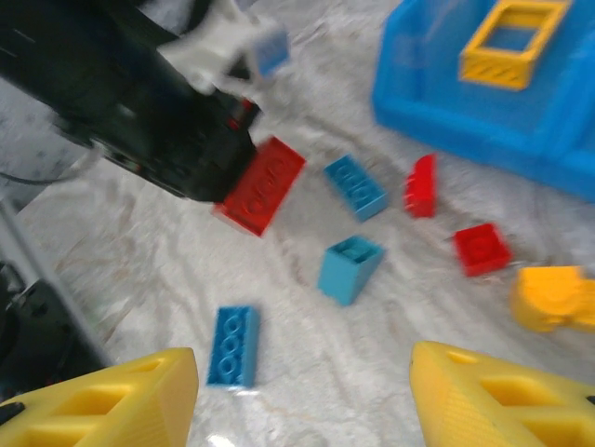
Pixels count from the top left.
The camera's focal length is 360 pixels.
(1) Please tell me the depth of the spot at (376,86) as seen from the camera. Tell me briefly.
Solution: The spot at (376,86) appears at a camera distance of 32.8 centimeters.
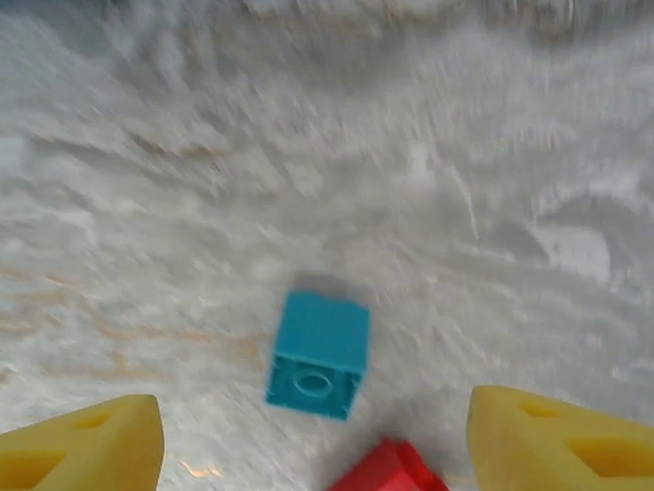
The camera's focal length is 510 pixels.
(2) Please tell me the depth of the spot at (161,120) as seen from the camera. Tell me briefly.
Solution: The spot at (161,120) appears at a camera distance of 20.2 centimeters.
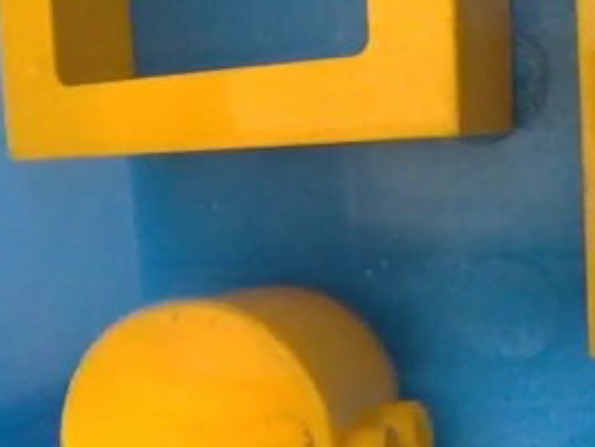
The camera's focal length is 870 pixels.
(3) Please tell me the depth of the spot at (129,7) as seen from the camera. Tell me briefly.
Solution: The spot at (129,7) appears at a camera distance of 13.8 centimeters.
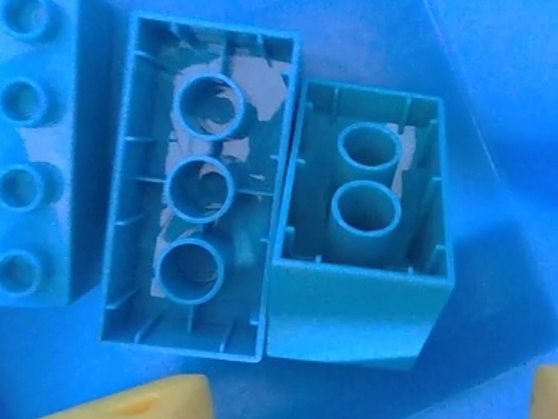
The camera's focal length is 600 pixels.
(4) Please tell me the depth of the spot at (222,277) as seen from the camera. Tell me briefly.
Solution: The spot at (222,277) appears at a camera distance of 12.1 centimeters.
